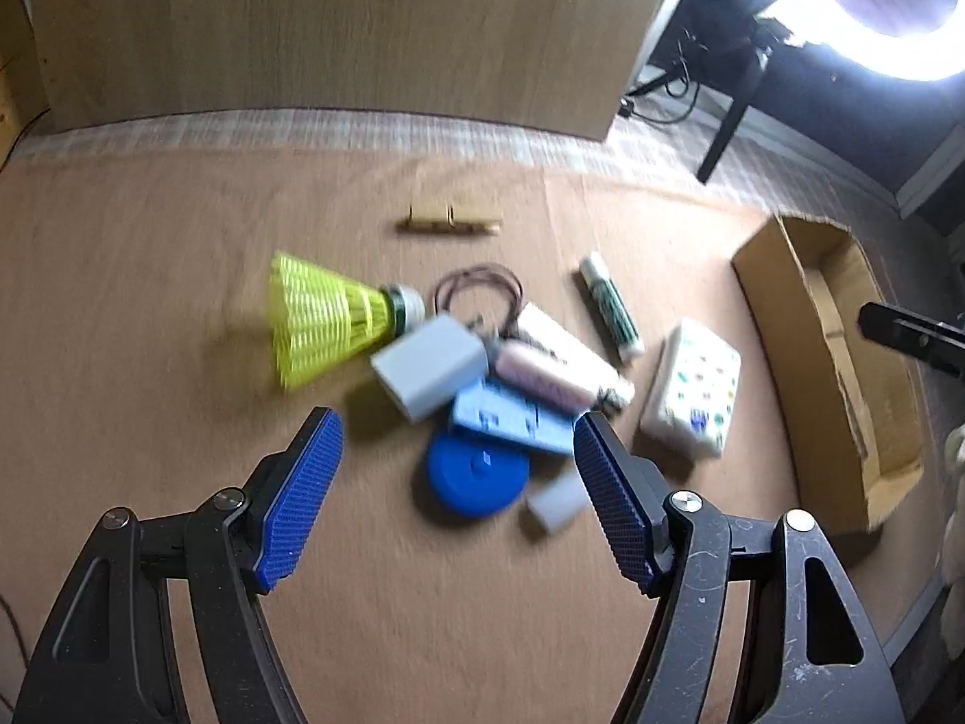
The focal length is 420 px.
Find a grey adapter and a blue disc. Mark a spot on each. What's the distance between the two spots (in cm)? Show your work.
Grey adapter: at (429, 375), depth ≈ 18.9 cm
Blue disc: at (470, 473), depth ≈ 18.7 cm
Difference across the image ≈ 5.1 cm
Depth difference = 18.9 − 18.7 = 0.2 cm
Total distance = √(difference across the image² + depth difference²) = √(5.1² + 0.2²) = 5.1 cm
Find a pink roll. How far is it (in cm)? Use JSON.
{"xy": [542, 375], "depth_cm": 20.9}
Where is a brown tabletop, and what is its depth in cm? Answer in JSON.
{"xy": [114, 383], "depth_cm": 17.9}
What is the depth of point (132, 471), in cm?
16.1
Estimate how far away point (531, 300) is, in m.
0.25
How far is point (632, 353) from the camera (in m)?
0.23
